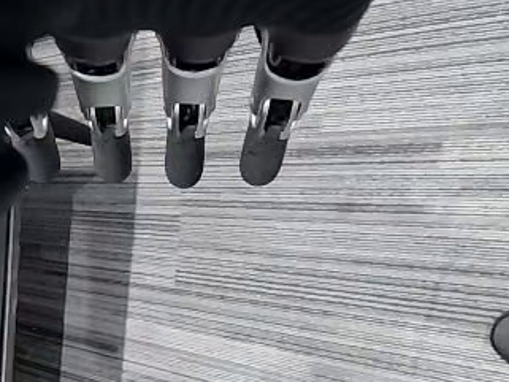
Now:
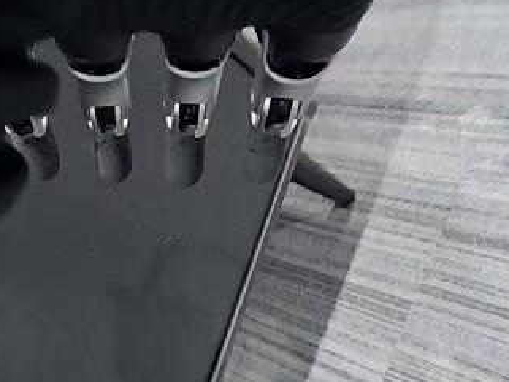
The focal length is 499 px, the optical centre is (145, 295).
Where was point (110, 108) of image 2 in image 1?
on the gripper
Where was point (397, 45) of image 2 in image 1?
hidden
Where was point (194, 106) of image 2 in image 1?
on the gripper
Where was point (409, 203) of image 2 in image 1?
hidden
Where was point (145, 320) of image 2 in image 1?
out of view
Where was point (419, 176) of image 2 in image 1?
hidden
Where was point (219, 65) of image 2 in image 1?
on the gripper
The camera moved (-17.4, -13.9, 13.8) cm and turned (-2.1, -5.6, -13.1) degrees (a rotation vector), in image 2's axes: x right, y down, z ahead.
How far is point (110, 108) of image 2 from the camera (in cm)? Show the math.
Match in image 1: it moves with the camera, so can't triangulate
Depth ≈ 15.1 cm
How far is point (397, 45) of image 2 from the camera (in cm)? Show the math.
Match in image 1: hidden, so can't triangulate
Depth ≈ 66.0 cm
